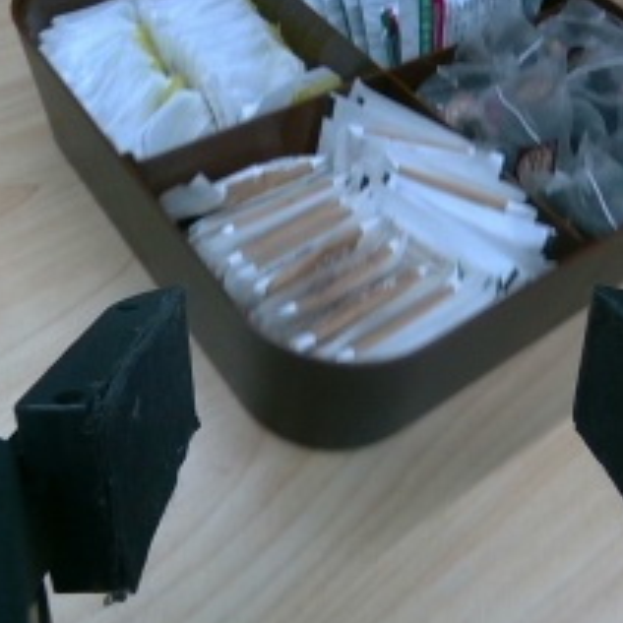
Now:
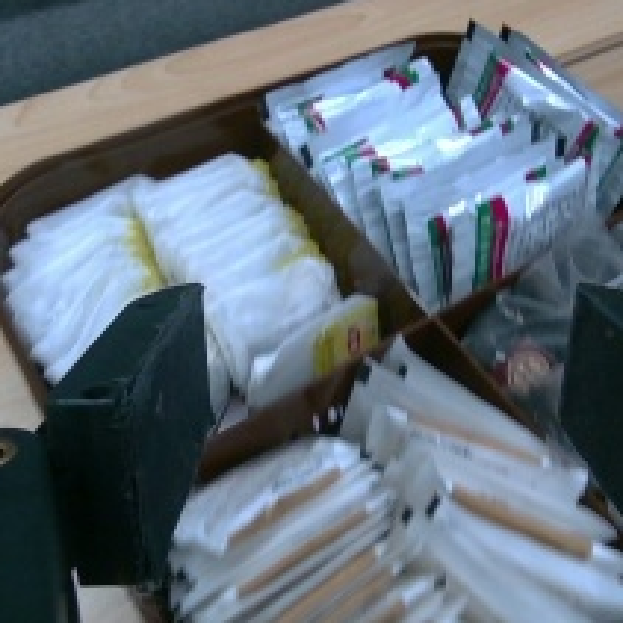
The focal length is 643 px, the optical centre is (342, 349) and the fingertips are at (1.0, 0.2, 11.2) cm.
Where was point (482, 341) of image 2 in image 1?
[425, 96]
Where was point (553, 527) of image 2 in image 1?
[478, 191]
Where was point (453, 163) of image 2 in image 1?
out of view
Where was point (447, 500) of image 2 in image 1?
[395, 174]
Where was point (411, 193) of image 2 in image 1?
out of view
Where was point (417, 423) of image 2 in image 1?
[372, 134]
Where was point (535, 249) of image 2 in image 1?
[469, 32]
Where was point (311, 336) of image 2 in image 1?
[287, 93]
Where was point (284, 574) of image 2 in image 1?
[269, 214]
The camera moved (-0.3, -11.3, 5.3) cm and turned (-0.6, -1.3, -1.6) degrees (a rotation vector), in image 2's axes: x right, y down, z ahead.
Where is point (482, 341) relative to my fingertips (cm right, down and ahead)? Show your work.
In image 1: (425, 96)
Lens distortion: small
Without the rotation = (425, 96) rotated by (0.6, 1.3, 1.6) degrees = (447, 90)
Shift in y = 90 − 341 = -251 px
Pixels from centre = 90 − 349 = -259 px
Depth = (focal length × move down − pixels from centre × move ahead) ÷ shift = (643 × (-11.3) − (-259) × 5.3) ÷ (-251) = (-7265.9 − (-1372.7)) ÷ (-251) = -5893.2 ÷ (-251) = 23.5 cm
Right of the camera = (x − centre x) × depth ÷ focal length = (482 − 342) × 23.5 ÷ 643 = 5.1 cm
Down from the camera = (y − centre y) × depth ÷ focal length = (341 − 349) × 23.5 ÷ 643 = -0.3 cm
From the fingertips = (right, down, depth) − fingertips = (5.1, -0.3, 23.5) − (1.0, 0.2, 11.2) = (4.1, -0.5, 12.3) cm
Between the fingers? no
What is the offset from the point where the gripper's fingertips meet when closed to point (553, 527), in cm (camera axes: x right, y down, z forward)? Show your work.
In image 1: (478, 191)
Lens distortion: small
Without the rotation = (478, 191) rotated by (0.6, 1.3, 1.6) degrees = (498, 187)
Shift in y = 187 − 527 = -340 px
Pixels from centre = 187 − 349 = -162 px
Depth = (focal length × move down − pixels from centre × move ahead) ÷ shift = (643 × (-11.3) − (-162) × 5.3) ÷ (-340) = (-7265.9 − (-858.6)) ÷ (-340) = -6407.3 ÷ (-340) = 18.8 cm
Right of the camera = (x − centre x) × depth ÷ focal length = (553 − 342) × 18.8 ÷ 643 = 6.2 cm
Down from the camera = (y − centre y) × depth ÷ focal length = (527 − 349) × 18.8 ÷ 643 = 5.2 cm
From the fingertips = (right, down, depth) − fingertips = (6.2, 5.2, 18.8) − (1.0, 0.2, 11.2) = (5.2, 5.0, 7.6) cm
Between the fingers? no
